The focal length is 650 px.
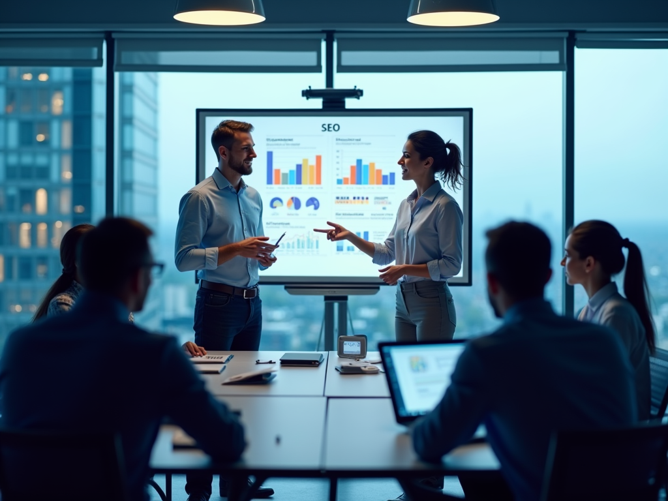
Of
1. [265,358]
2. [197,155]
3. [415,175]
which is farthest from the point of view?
[197,155]

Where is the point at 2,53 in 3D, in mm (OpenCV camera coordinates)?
(-2529, -1499, 4949)

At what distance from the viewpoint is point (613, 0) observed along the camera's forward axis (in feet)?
15.7

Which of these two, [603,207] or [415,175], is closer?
[415,175]

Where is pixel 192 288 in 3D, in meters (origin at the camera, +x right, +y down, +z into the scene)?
(-1.06, 0.29, 4.87)

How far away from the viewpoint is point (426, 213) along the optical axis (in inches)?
143

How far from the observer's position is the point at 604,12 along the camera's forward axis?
4785mm

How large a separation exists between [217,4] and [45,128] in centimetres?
279

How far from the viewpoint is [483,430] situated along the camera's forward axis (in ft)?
6.63

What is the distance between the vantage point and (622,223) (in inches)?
200

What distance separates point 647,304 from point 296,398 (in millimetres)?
1342

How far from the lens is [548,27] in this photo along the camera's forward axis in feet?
15.6

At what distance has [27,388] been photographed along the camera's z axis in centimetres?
153

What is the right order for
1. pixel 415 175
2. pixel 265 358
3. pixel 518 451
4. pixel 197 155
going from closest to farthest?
pixel 518 451 < pixel 265 358 < pixel 415 175 < pixel 197 155

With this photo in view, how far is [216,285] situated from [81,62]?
239 cm

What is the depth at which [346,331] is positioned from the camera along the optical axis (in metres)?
4.90

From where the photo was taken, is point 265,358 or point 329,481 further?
point 329,481

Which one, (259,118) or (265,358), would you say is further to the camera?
(259,118)

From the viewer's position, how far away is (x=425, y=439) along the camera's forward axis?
5.35 feet

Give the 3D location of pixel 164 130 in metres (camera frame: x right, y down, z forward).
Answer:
(-1.28, -0.90, 4.89)

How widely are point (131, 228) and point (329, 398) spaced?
108 centimetres

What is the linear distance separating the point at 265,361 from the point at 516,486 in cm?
161

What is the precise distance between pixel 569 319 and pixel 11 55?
15.7ft
